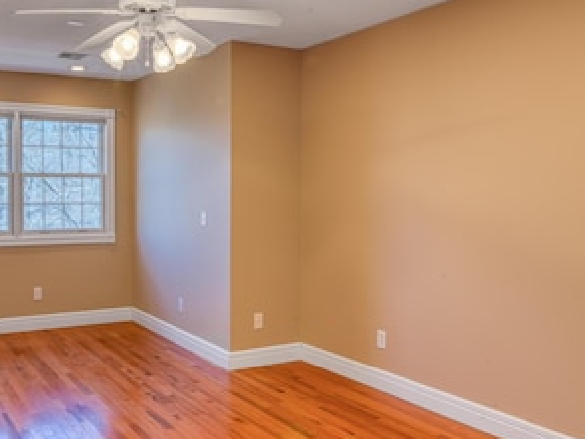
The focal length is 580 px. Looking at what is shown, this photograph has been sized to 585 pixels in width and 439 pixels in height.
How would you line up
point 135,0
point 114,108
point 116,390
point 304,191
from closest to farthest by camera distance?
point 135,0
point 116,390
point 304,191
point 114,108

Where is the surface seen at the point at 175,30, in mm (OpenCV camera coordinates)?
(-580, -926, 2771)

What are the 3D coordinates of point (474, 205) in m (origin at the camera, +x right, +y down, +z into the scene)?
(1.05, -0.09, 3.78)

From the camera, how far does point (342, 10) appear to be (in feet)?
12.9

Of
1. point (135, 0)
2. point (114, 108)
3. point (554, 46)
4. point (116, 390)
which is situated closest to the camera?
point (135, 0)

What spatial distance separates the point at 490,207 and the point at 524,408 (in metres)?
1.12

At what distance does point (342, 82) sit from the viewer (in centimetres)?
462

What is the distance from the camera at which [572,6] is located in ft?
10.8

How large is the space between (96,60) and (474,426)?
13.3 ft

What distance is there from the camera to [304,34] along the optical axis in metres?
4.48

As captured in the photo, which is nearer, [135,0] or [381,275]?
[135,0]

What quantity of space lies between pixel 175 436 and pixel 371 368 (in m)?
1.66

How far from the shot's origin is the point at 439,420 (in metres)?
3.90

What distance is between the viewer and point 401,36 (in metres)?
4.17

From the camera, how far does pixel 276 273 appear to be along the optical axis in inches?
193

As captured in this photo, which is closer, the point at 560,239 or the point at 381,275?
the point at 560,239

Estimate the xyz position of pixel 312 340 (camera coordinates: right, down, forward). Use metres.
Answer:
(0.12, 0.99, 4.96)

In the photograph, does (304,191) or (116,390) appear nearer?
(116,390)

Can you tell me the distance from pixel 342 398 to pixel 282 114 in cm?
224

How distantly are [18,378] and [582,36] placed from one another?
4.15m

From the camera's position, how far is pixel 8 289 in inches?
211

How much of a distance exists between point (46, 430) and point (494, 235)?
2860 mm

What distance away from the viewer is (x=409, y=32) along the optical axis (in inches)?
162
